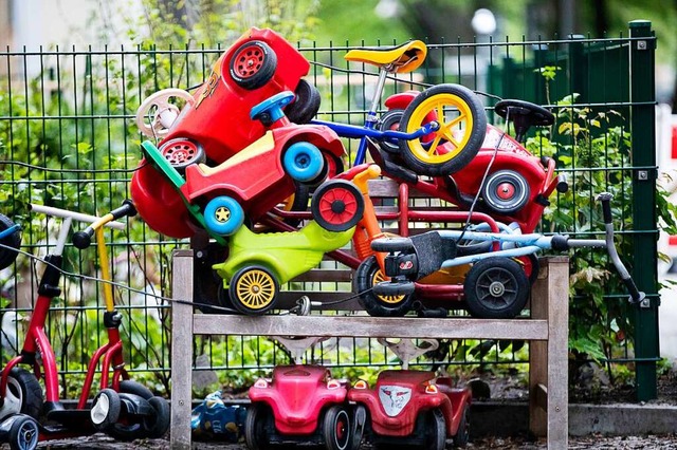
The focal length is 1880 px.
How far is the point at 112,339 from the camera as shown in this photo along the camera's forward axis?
32.1 ft

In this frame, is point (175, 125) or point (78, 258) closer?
point (175, 125)

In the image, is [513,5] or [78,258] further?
[513,5]

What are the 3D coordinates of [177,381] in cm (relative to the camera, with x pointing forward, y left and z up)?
(923, 79, -77)

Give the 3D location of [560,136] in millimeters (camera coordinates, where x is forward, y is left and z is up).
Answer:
(11780, -1390, 554)

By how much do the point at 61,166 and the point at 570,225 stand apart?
3.11m

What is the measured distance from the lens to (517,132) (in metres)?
9.80

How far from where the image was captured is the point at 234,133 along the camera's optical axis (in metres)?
9.32

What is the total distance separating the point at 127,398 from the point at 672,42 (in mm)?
24052

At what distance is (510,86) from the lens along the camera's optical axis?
504 inches

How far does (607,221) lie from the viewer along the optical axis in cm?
888

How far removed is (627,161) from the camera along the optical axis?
1137 cm

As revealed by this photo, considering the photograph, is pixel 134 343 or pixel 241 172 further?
pixel 134 343

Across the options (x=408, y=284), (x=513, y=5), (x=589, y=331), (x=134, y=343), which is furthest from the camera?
(x=513, y=5)

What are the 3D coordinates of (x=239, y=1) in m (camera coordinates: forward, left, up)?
(15.72, 0.83, 1.87)

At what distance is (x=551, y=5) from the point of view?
33568 mm

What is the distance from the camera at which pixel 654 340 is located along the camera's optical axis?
36.6 ft

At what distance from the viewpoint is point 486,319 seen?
354 inches

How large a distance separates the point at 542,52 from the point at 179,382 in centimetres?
366

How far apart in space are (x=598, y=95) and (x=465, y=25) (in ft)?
92.8

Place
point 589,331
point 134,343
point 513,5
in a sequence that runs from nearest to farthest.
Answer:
point 589,331 < point 134,343 < point 513,5

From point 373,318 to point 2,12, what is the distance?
20982 mm

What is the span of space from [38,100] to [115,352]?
211 inches
